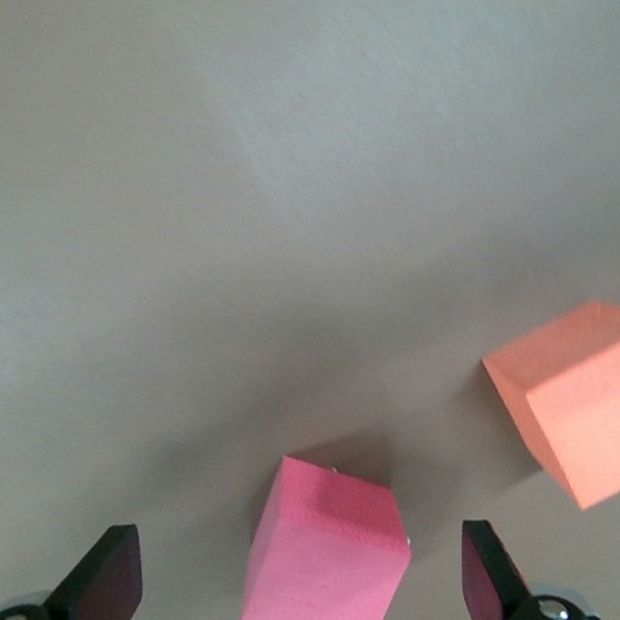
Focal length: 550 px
Q1. Please give the horizontal and the vertical move that line up the jaws with the loose red block at (323,578). A rough figure will do. Say it as you would aloud.
A1. right by five millimetres and down by fifty-five millimetres

Q2. Ignoring left-right and up-down, how far ahead of the fingers along the tool axis is the loose red block at (323,578)? A rough figure will do. Say it as you would aloud.
A2. sixty-seven millimetres

Q3. Compute the up-down displacement of the orange cube at (599,402) from the gripper's pointing axis in the end effector's frame. A rough figure will do. Say it as you would aloud.
A3. up by twenty-four millimetres

Q4. how far left or right do the fingers have to go to be in line with the orange cube at (599,402)
A rough figure will do. Say it as you would aloud.
A4. right by one hundred eighteen millimetres

Q5. Along the approach axis only, how far from the fingertips to the orange cube at (599,402)? A rough figure will do. Say it as you would aloud.
A5. sixty-one millimetres

